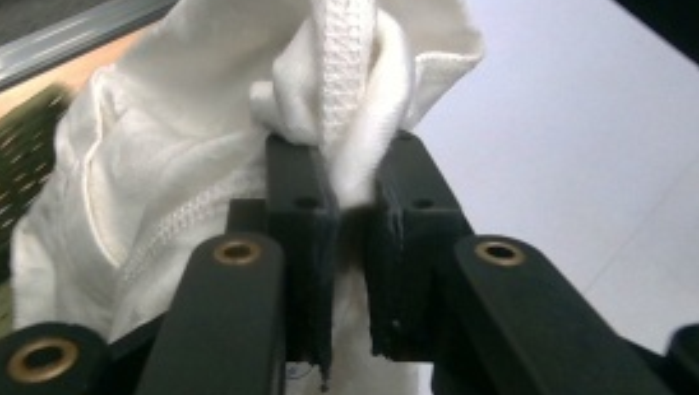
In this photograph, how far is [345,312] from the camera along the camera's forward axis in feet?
0.352

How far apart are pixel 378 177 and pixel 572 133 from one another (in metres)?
0.451

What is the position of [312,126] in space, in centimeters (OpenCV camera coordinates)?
(-0.7, -1.3, 10.4)

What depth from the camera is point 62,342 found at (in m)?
0.062

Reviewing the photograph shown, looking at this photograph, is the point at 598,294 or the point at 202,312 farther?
the point at 598,294

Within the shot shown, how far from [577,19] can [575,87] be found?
0.103 meters

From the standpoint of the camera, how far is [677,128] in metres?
0.544

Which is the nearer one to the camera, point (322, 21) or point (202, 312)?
point (202, 312)

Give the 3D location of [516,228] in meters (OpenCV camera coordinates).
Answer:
(0.125, 0.024, 0.431)

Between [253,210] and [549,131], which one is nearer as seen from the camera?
[253,210]

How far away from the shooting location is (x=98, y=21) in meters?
1.257

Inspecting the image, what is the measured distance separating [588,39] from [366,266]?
56.2 centimetres

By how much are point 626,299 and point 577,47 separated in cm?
26.9

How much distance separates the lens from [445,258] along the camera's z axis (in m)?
0.084

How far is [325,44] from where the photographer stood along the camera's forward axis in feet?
0.336

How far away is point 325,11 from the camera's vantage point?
0.342 feet

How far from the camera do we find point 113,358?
0.210 feet

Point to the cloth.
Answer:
[271, 82]
